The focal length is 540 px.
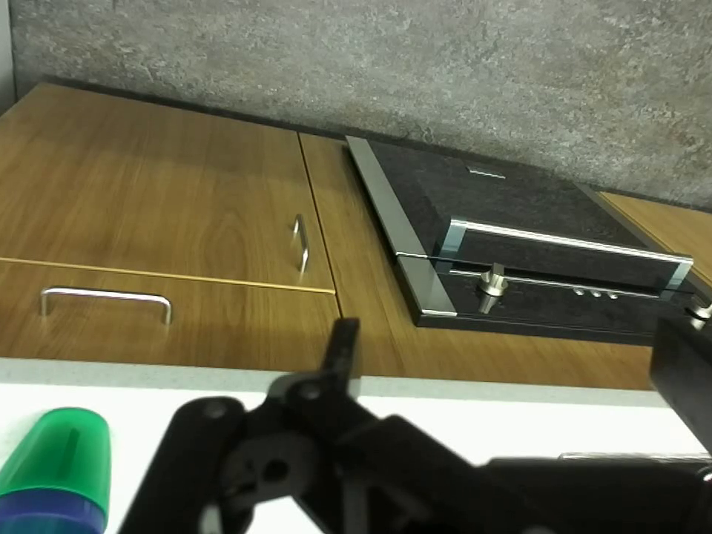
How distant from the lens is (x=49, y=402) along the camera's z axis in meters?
0.41

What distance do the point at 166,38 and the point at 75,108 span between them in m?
0.27

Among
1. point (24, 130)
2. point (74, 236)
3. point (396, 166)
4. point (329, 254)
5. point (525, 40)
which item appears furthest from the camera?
point (525, 40)

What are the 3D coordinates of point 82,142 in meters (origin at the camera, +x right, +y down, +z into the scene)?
(-0.393, -0.180, 0.823)

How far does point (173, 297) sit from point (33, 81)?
79.5 cm

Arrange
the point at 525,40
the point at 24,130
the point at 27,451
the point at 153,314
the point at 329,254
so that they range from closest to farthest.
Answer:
the point at 27,451 → the point at 153,314 → the point at 329,254 → the point at 24,130 → the point at 525,40

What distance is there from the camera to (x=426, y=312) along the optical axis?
62.1cm

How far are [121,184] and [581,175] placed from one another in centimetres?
113.2

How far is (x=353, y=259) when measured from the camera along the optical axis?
0.72 m

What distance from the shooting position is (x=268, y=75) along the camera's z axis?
116.4cm

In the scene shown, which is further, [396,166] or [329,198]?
[396,166]

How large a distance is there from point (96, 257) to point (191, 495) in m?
0.56

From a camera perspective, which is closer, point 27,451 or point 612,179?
point 27,451

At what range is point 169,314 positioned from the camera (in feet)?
1.72

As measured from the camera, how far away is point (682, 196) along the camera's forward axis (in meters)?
1.50

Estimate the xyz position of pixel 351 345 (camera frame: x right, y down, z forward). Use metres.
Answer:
(-0.001, 0.020, 0.139)

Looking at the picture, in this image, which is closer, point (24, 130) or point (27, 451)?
point (27, 451)

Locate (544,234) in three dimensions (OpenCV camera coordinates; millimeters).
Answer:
(280, -48, 787)

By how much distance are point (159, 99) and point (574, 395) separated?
100.5 centimetres

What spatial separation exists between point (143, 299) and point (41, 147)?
40.7 centimetres

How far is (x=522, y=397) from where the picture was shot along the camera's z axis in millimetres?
510

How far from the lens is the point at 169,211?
714 millimetres

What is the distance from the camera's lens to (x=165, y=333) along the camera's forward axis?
0.52 metres
